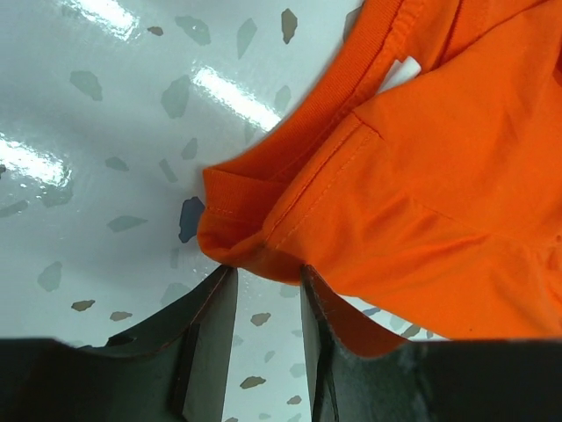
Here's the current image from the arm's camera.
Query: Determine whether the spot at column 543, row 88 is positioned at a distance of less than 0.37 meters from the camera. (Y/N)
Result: Y.
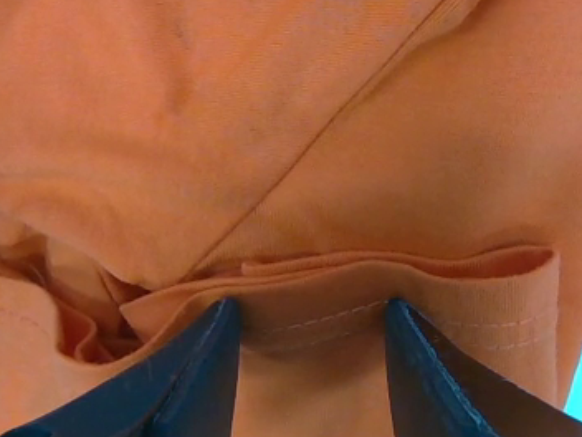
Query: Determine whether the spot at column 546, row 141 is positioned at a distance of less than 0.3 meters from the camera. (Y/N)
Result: Y.
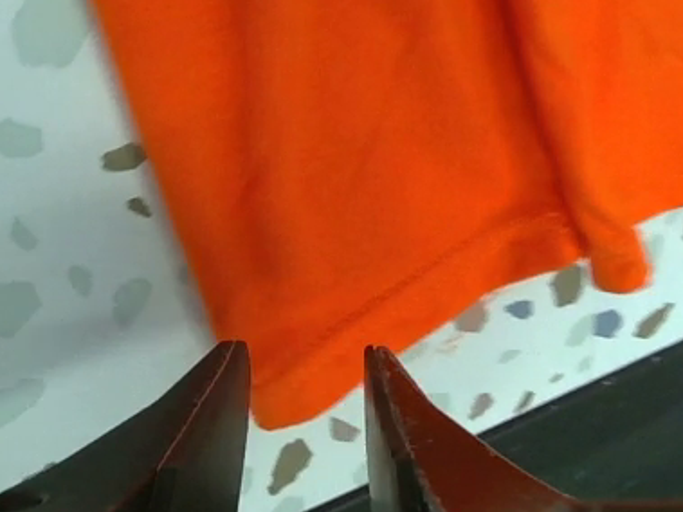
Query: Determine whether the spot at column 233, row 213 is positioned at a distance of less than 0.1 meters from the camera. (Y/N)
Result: N.
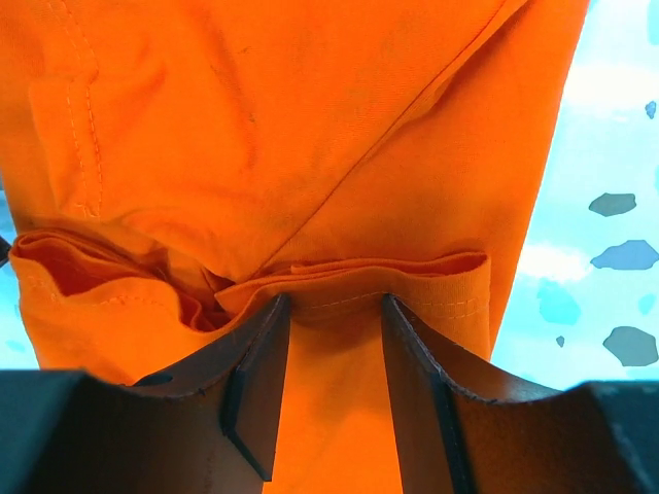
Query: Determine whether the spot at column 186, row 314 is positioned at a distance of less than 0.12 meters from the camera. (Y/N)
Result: N.
